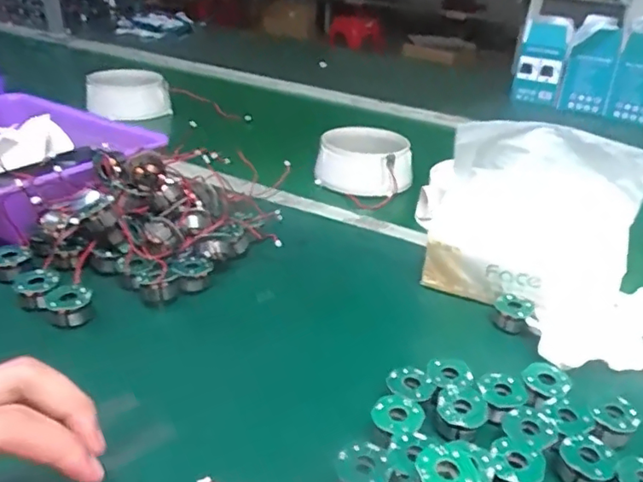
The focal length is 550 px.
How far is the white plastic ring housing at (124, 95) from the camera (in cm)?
90.6
